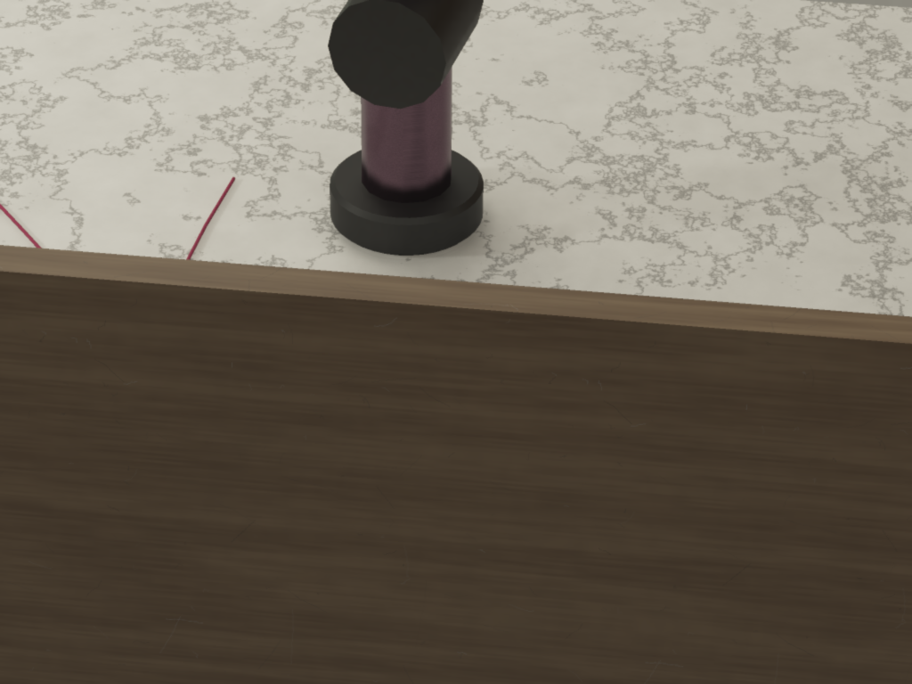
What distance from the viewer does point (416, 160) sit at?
7.441 ft

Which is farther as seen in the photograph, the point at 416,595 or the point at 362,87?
the point at 362,87

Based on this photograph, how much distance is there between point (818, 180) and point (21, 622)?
3.781 ft

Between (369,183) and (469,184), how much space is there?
80mm

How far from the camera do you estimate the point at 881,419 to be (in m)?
1.253

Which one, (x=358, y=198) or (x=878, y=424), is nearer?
(x=878, y=424)

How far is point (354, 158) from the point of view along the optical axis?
2342 millimetres

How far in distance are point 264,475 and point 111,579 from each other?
10.1cm

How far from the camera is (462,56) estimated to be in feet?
8.353

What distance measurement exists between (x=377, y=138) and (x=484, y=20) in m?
0.367

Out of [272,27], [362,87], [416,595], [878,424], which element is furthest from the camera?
[272,27]

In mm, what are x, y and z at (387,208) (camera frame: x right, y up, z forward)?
(-53, 104, 2282)

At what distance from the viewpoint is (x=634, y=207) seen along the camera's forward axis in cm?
235.1

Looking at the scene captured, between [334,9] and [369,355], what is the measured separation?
1380mm

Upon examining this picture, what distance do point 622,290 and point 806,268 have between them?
0.487 feet

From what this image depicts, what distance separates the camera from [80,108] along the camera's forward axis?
2469mm

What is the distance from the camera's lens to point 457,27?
2210mm

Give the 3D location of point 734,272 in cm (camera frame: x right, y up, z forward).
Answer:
(21.6, 5.4, 227.6)

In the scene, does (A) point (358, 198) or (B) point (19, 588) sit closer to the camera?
(B) point (19, 588)

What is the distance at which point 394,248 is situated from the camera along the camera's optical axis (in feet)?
7.493

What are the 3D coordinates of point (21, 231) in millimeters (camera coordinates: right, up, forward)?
(-342, 87, 2311)

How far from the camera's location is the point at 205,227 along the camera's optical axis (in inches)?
91.19

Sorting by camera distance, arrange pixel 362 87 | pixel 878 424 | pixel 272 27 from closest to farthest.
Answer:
pixel 878 424
pixel 362 87
pixel 272 27
